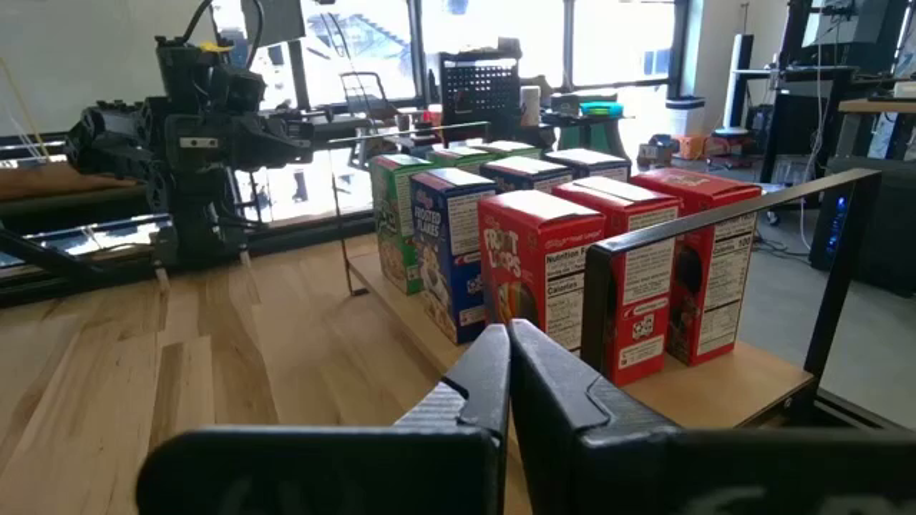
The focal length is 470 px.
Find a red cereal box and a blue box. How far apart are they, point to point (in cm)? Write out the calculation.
Red cereal box: at (634, 208), depth ≈ 26.6 cm
Blue box: at (450, 190), depth ≈ 31.5 cm
Gap across the image ≈ 10.9 cm
Depth gap = 31.5 − 26.6 = 4.9 cm
Total distance = √(gap across the image² + depth gap²) = √(10.9² + 4.9²) = 12.0 cm
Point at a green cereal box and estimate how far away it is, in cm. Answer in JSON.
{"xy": [392, 169], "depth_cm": 40.3}
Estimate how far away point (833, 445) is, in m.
0.035
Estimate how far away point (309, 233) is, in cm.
74.5
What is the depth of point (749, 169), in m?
4.563
